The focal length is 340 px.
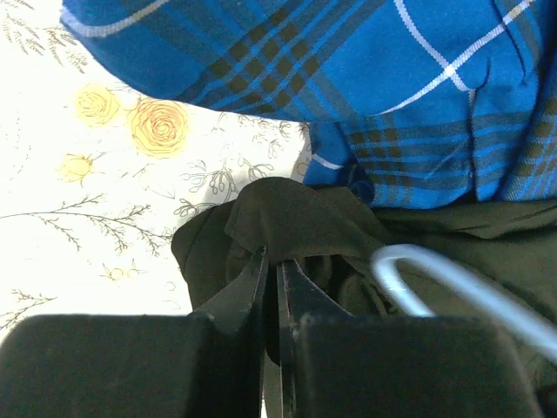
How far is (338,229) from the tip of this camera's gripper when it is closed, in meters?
0.032

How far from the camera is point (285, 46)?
0.445 ft

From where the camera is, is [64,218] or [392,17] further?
[64,218]

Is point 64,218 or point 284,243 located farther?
point 64,218

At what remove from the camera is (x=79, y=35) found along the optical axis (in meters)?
0.092

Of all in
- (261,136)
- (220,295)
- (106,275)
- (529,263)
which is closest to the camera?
(220,295)

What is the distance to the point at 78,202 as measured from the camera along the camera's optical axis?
196 millimetres

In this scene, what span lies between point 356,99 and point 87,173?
157 mm

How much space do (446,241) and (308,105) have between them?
10.6cm

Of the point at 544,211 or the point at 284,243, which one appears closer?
the point at 284,243

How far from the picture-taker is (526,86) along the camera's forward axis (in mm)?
149

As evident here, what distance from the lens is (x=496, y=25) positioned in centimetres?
14.4

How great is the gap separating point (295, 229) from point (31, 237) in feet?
0.503

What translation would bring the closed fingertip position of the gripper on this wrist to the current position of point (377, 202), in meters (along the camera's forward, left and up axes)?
(0.026, -0.054, 0.025)

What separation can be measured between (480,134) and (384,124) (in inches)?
1.92

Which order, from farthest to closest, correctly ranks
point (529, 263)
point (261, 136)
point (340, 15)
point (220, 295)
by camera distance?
point (261, 136) > point (529, 263) > point (340, 15) > point (220, 295)

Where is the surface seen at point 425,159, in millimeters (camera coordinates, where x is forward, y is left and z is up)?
(182, -78, 29)

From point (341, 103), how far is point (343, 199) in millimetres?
48

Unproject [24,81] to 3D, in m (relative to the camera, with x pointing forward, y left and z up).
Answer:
(0.191, 0.146, 0.076)

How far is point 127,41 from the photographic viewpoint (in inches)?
3.70

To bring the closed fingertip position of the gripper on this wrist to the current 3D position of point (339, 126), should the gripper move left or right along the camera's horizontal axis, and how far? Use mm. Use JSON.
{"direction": "right", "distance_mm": 39}

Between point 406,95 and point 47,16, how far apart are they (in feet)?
0.682

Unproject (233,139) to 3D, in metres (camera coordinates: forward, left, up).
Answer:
(0.223, 0.031, 0.049)

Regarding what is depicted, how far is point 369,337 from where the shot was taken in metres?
0.033

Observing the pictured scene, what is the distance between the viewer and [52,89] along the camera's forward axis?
0.194 metres

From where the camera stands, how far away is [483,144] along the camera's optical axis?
0.168 meters

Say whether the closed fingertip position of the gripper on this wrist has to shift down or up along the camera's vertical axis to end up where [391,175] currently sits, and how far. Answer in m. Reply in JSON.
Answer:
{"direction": "up", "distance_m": 0.039}
